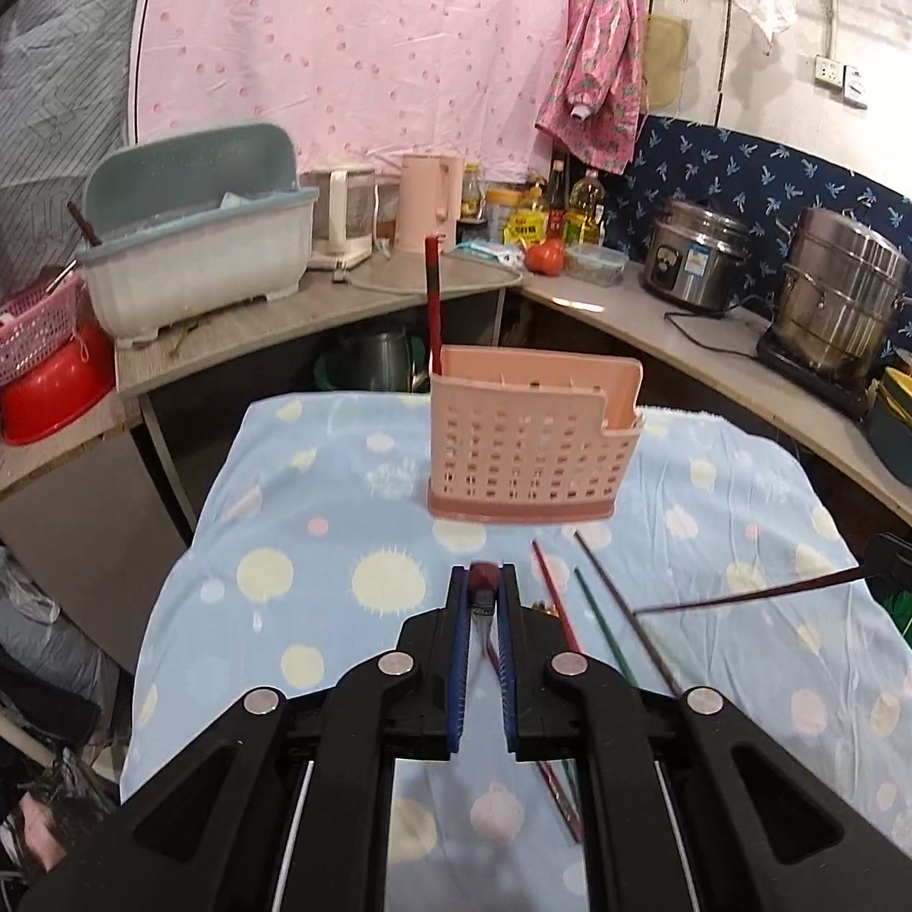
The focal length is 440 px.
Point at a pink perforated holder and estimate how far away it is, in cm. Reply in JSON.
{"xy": [535, 437], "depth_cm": 35.9}
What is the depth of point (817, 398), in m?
0.708
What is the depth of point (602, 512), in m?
0.432
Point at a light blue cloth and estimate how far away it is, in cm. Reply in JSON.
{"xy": [316, 547], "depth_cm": 36.8}
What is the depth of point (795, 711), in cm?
26.4
